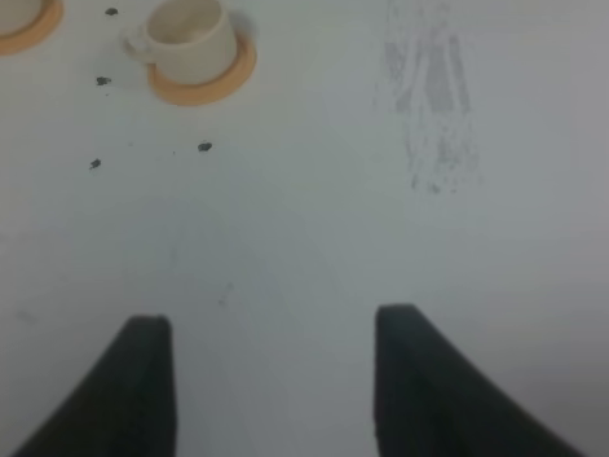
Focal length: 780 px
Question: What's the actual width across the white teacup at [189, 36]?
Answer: 5.7 cm

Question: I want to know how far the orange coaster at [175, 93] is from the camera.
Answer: 50.6 cm

